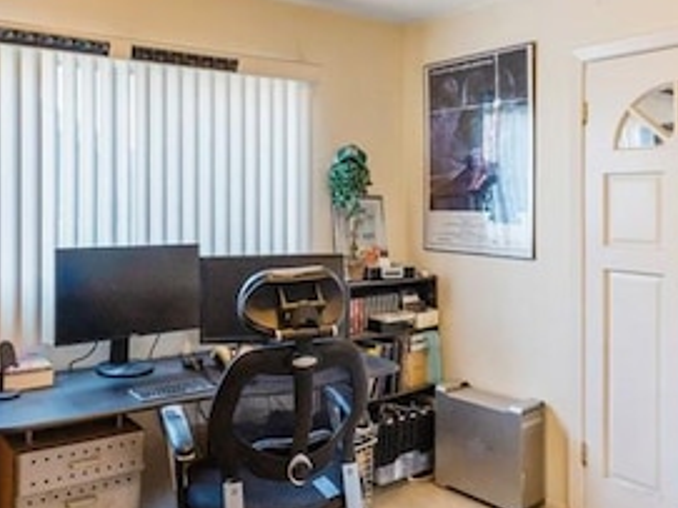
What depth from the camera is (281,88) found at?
129 inches

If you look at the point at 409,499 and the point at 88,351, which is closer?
the point at 88,351

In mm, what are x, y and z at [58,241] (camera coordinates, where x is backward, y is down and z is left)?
(-2610, -58, 1127)

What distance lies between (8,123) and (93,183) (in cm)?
40

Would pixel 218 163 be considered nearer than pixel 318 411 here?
No

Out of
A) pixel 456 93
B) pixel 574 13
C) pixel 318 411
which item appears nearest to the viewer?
pixel 318 411

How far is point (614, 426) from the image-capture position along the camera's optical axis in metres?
3.03

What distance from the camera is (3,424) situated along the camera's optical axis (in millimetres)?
2063

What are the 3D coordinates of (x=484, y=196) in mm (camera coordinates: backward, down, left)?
(-3463, -307, -719)

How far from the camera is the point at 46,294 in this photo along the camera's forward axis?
259 centimetres

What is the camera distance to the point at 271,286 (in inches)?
77.0

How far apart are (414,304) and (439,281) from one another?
0.68ft

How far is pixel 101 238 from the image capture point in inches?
107

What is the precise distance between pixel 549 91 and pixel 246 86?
141 centimetres

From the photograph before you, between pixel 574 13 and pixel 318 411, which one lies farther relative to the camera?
pixel 574 13

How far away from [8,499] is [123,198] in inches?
47.3

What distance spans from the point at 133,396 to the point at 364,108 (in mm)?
2044

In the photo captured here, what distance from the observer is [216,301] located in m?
2.78

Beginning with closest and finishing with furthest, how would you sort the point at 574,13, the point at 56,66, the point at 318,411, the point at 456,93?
the point at 318,411
the point at 56,66
the point at 574,13
the point at 456,93

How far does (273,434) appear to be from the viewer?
2.08 m

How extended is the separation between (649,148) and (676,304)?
2.07ft

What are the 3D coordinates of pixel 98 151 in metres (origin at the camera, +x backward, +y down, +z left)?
(-2.69, -0.43, 1.00)

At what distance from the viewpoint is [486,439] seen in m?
3.27
